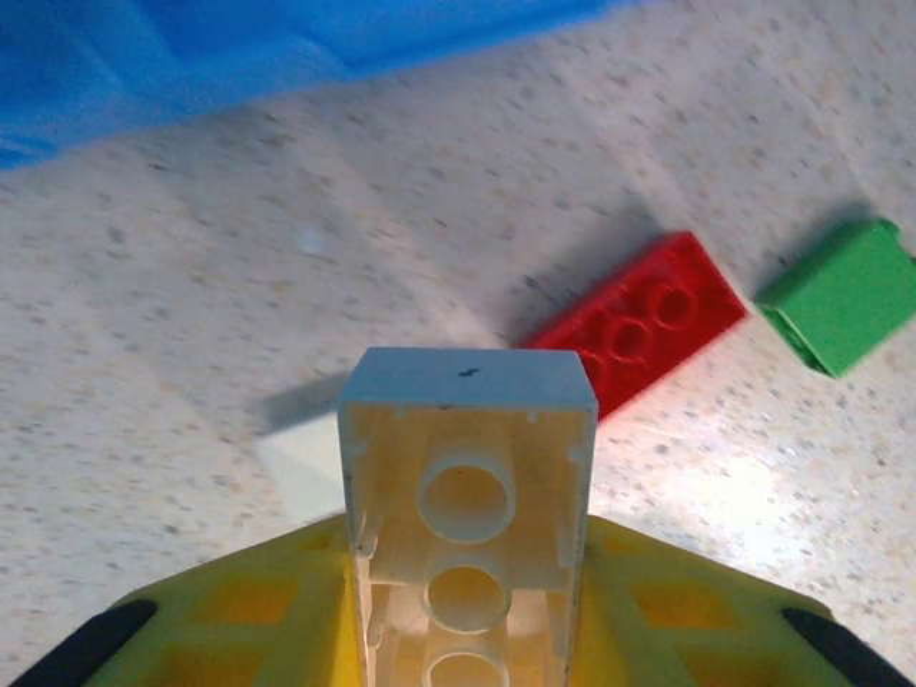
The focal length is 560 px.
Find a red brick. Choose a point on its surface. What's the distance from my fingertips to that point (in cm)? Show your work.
Where the fingertips would meet: pixel (465, 547), depth ≈ 9.3 cm
Red brick: pixel (641, 324), depth ≈ 16.2 cm
Ahead = object depth − fingertip depth = 16.2 − 9.3 = 6.9 cm
Right of the fingertips ≈ 5.2 cm
Down from the fingertips ≈ -4.0 cm
Straight-line distance = √(ahead² + right² + down²) = √(6.9² + 5.2² + (-4.0)²) = 9.5 cm
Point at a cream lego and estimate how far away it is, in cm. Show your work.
Location: (467, 428)
Edges: (347, 516), (586, 516)
Size in pixels = 586 − 347 = 239 px
Real size ≈ 3.4 cm
Depth = focal length × real size ÷ size in pixels = 560 × 3.4 ÷ 239 = 8.0 cm
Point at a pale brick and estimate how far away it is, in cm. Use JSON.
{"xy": [304, 467], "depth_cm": 17.9}
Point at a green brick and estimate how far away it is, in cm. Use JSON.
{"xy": [842, 294], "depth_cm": 16.6}
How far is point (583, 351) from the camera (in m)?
0.16
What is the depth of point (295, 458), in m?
0.18
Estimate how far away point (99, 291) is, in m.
0.18
